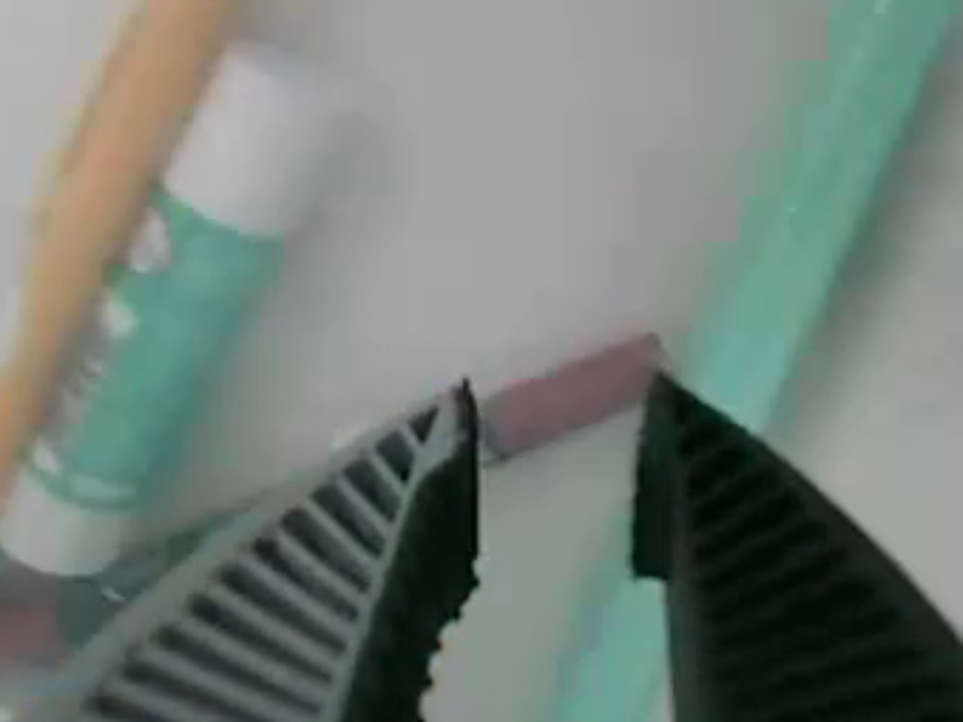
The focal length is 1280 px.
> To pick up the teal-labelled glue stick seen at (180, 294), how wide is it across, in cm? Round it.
roughly 2 cm
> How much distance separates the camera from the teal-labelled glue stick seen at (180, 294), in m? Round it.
roughly 0.20 m
